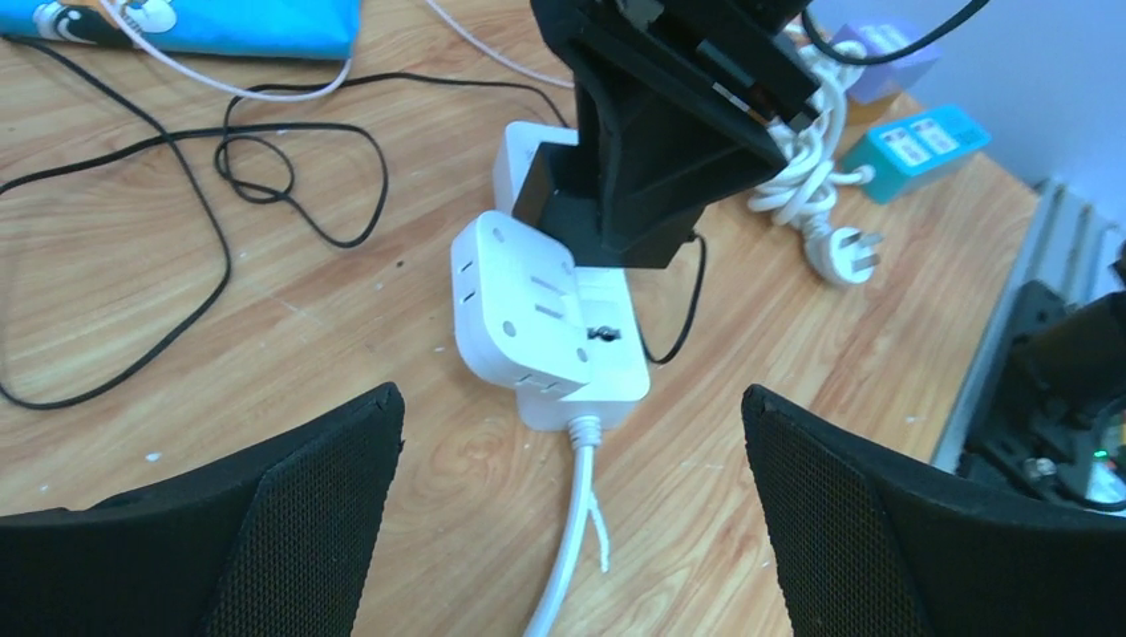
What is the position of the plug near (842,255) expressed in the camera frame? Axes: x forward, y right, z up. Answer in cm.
(33.7, 15.9, 4.1)

